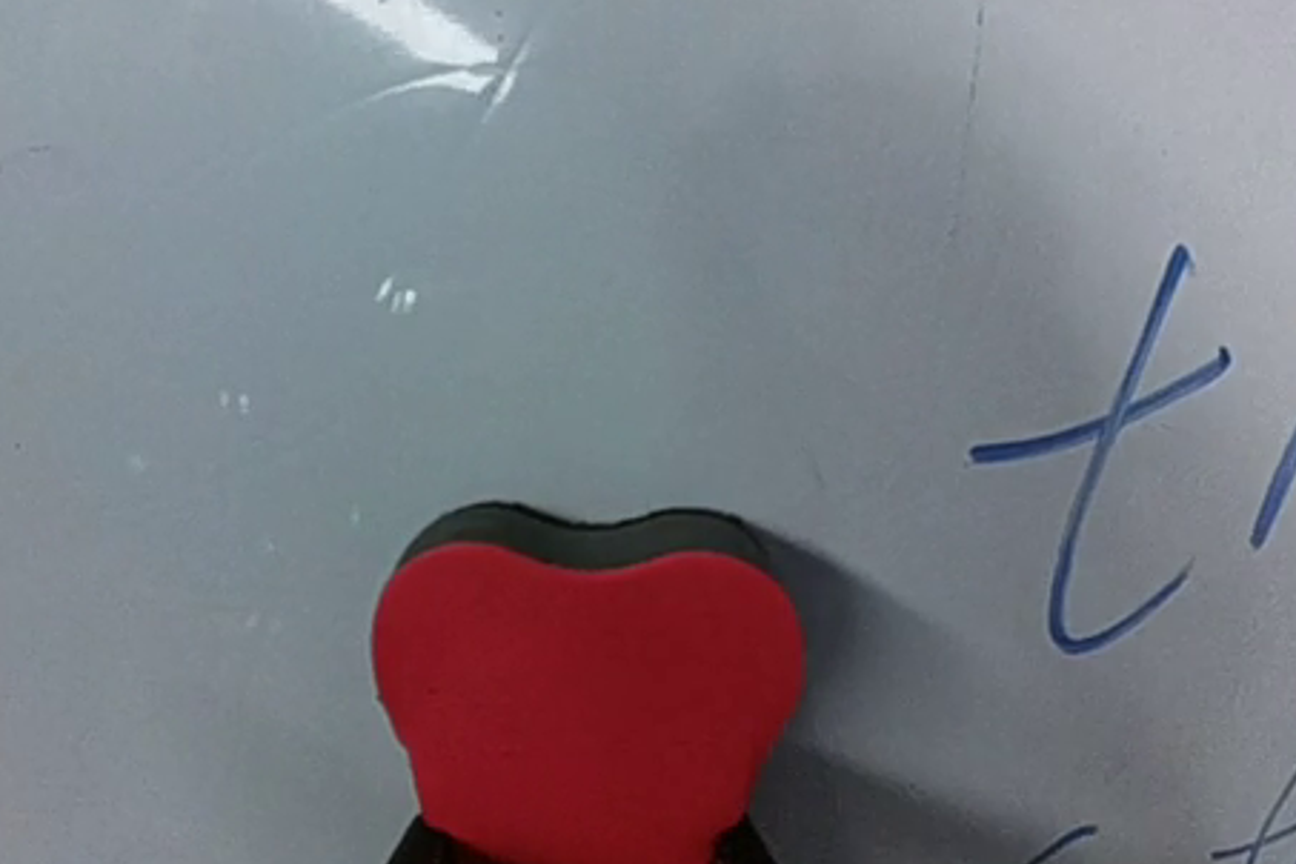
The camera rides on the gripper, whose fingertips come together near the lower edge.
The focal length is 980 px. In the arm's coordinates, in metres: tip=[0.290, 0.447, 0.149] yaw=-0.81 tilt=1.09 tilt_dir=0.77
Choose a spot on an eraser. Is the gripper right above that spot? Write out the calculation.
Eraser: pixel (587, 699)
Going straight down, the gripper lands at: (579, 851)
Gap right in the picture ~ 0.002 m
Gap up in the picture ~ 0.011 m
Picture right, in the arm's axes = (cos(yaw), sin(yaw)) = (cos(-0.81), sin(-0.81)) = (0.689, -0.724)
Picture up, in the arm's axes = (-sin(yaw), cos(yaw)) = (0.724, 0.689)
Move = gap right * picture right + gap up * picture up = 0.002 * (0.689, -0.724) + 0.011 * (0.724, 0.689) = (0.009, 0.006) m
New position = tip + move = (0.290, 0.447) + (0.009, 0.006) = (0.299, 0.453) m
Length of the move = sqrt(0.009**2 + 0.006**2) = 0.011 m
Lined up (within 0.02 m)? 0.011 < 0.02, so yes
